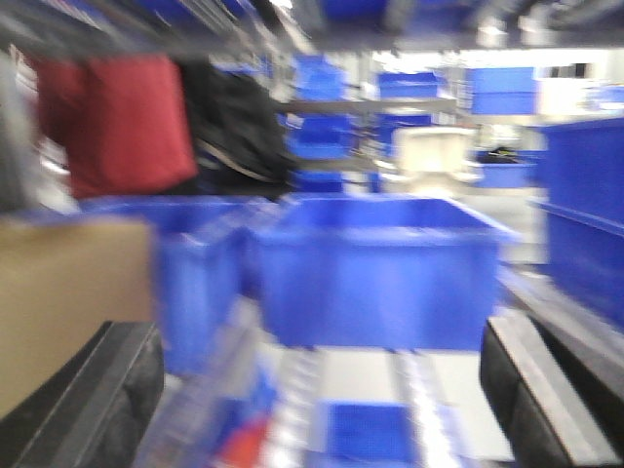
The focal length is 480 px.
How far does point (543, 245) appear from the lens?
39.34 inches

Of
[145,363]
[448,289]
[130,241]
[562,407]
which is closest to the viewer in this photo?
[562,407]

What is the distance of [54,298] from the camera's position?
1.295 ft

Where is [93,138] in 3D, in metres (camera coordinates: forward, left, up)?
(1.135, 0.508, 0.184)

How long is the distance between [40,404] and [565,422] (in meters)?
0.092

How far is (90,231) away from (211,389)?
24.9cm

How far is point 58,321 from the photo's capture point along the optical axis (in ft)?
1.305

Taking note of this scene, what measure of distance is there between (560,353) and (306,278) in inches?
22.46

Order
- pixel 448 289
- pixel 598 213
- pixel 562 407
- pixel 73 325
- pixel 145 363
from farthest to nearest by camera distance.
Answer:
pixel 598 213
pixel 448 289
pixel 73 325
pixel 145 363
pixel 562 407

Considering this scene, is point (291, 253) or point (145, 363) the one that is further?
point (291, 253)

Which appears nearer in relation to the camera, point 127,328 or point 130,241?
point 127,328

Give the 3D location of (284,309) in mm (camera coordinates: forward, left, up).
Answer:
(671, 36, -129)

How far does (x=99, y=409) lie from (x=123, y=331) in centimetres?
2.6

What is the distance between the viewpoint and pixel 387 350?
0.660 meters

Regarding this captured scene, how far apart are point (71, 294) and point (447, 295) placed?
0.450 meters

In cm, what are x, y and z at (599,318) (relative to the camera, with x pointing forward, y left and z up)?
(77.5, -46.2, -16.2)

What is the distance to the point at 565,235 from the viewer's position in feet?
3.019

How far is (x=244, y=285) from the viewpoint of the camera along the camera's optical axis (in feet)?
2.679

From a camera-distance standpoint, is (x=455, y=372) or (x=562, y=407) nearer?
(x=562, y=407)

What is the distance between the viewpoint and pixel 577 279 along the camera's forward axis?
88.8cm

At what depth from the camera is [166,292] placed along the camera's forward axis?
584 millimetres

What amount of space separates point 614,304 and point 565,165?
275mm

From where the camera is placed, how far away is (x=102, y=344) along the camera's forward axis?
4.19 inches
